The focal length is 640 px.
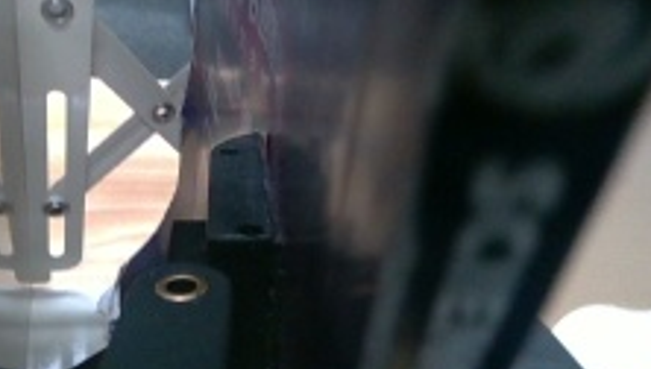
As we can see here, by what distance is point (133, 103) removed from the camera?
0.217m

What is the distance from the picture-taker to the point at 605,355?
352 millimetres

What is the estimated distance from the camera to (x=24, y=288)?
0.264 meters

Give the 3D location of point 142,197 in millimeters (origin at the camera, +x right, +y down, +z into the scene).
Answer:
(-97, 7, 329)

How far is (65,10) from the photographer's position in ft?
0.592

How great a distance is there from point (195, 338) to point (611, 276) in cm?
24.7

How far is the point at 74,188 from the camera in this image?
0.768ft

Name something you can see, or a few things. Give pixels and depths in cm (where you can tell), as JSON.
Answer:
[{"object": "white rack plate", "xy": [27, 121], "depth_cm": 20.3}, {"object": "blurred cover", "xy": [420, 95]}]

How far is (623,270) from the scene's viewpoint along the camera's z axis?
271 mm

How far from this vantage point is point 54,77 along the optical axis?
0.194m

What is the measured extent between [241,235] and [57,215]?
18.3 centimetres

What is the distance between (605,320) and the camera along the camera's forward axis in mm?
369

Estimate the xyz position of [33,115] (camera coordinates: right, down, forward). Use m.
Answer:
(-0.098, -0.023, 0.202)
